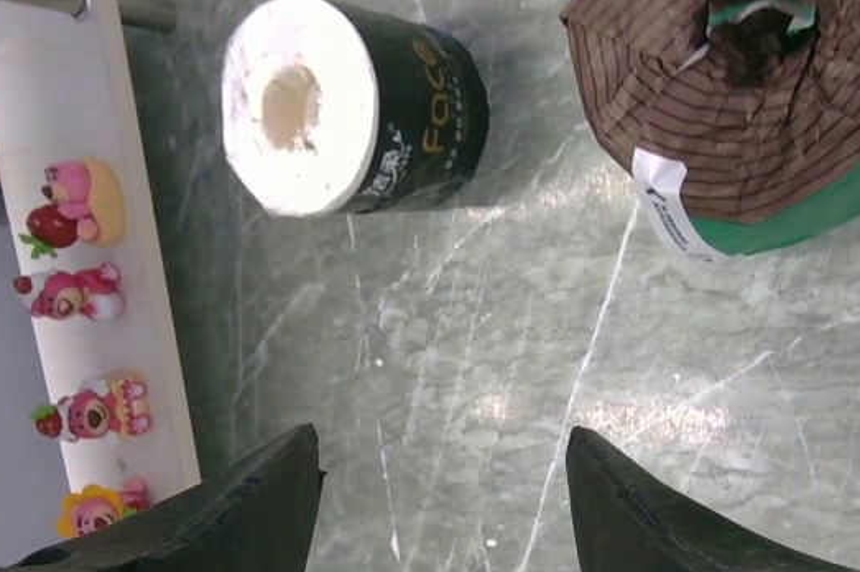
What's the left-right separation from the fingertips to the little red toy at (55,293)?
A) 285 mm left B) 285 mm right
A)
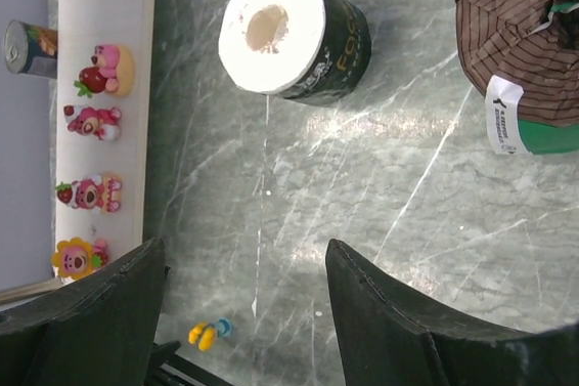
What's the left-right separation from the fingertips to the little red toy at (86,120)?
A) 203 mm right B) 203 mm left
B)
